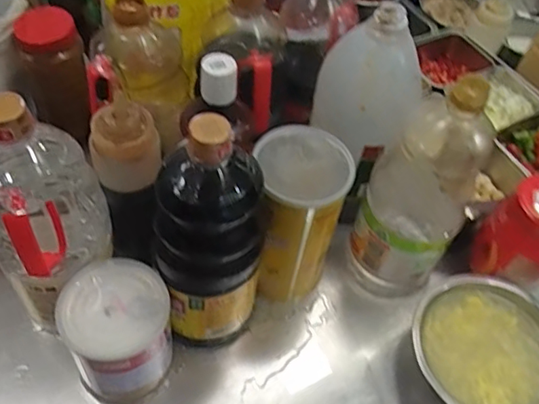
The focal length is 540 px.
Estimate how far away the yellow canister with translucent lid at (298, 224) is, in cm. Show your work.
Edge pixels: (294, 124), (302, 299)
Actual size ≈ 19.6 cm
Size in pixels = √((302 - 294)² + (299 - 124)²) = 175 px
Distance from the camera = focal length · actual size / size in pixels = 540 · 19.6 / 175 = 60.5 cm
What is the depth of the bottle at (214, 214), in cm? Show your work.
Edge pixels: (208, 112), (208, 344)
Actual size ≈ 21.9 cm
Size in pixels = 344 - 112 = 232 px
Distance from the camera = focal length · actual size / size in pixels = 540 · 21.9 / 232 = 51.0 cm
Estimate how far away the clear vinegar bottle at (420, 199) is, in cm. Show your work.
Edge pixels: (470, 74), (385, 296)
Actual size ≈ 25.9 cm
Size in pixels = √((470 - 385)² + (296 - 74)²) = 238 px
Distance from the camera = focal length · actual size / size in pixels = 540 · 25.9 / 238 = 58.8 cm
